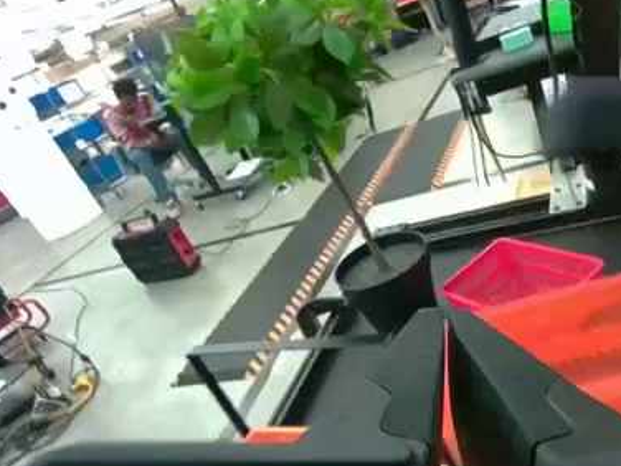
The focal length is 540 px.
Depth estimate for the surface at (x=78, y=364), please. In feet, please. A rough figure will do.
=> 11
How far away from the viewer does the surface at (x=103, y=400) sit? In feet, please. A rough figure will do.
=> 10
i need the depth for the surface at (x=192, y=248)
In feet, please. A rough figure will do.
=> 13
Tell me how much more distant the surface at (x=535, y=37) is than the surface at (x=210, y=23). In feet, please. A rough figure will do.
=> 2
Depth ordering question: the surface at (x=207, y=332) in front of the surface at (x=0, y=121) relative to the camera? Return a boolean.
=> true
